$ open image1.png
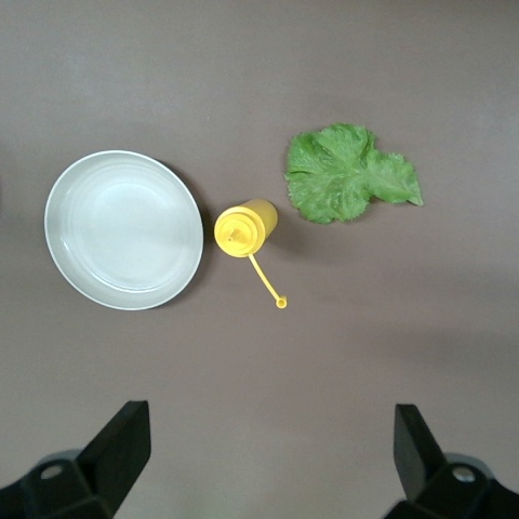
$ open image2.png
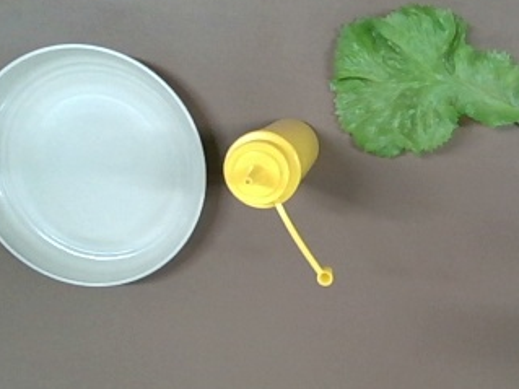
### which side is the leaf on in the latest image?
right

